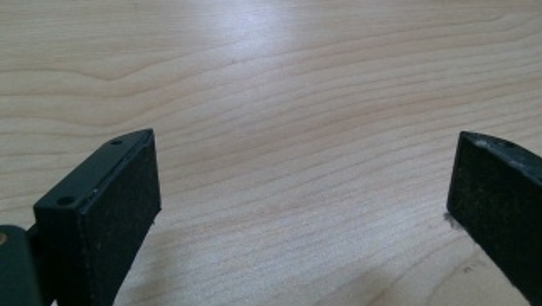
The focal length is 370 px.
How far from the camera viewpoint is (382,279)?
0.372ft

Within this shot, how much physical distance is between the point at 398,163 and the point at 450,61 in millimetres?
77

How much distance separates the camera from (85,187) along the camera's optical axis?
0.065 metres

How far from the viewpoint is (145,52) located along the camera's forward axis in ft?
0.527

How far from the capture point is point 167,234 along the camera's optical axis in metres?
0.114

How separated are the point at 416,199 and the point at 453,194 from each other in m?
0.037

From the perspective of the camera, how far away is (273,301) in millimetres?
106

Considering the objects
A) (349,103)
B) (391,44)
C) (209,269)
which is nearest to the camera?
(209,269)

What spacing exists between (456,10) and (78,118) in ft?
0.683

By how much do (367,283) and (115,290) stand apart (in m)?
0.074

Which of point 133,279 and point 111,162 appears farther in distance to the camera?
point 133,279

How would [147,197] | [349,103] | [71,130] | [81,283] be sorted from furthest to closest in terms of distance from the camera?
[349,103], [71,130], [147,197], [81,283]

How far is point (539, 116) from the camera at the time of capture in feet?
0.543

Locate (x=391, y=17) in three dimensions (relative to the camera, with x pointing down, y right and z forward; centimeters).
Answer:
(-7.4, 6.6, 19.9)

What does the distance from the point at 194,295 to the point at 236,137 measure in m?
0.059

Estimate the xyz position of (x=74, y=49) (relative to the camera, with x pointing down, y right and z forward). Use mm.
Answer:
(-45, -85, 157)

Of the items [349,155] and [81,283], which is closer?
[81,283]

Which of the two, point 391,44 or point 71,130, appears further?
point 391,44

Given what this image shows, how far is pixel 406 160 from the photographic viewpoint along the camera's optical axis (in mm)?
142

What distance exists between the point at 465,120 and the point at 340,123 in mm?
57

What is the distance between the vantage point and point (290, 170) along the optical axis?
13.3 centimetres

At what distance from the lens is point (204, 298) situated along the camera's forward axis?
104 mm

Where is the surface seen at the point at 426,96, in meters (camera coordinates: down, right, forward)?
(-0.025, 0.070, 0.164)
